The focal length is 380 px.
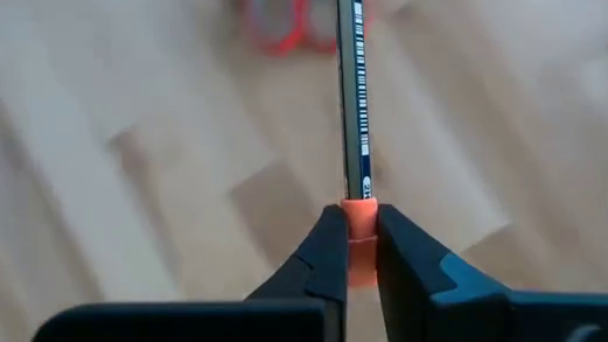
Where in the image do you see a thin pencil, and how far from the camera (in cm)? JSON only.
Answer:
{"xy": [351, 75], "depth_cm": 9.7}

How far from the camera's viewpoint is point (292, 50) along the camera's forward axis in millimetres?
226

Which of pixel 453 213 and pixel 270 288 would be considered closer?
pixel 270 288

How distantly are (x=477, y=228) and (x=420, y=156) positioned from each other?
0.175 ft

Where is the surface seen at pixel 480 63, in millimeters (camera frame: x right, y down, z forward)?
(107, -65, 221)

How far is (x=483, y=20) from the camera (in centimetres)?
22.2

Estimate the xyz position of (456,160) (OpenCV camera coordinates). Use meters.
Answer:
(0.091, -0.006, 0.219)

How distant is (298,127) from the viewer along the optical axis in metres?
0.22

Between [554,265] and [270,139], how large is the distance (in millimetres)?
183

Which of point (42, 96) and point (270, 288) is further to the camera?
point (42, 96)

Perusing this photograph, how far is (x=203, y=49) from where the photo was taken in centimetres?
22.9

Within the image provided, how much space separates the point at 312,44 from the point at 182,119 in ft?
0.29

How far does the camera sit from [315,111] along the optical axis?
0.733 feet

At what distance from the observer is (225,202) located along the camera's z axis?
22.3cm

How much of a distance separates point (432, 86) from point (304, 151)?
0.09 m

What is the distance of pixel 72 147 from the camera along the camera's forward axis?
0.23 meters

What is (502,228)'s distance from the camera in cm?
21.6
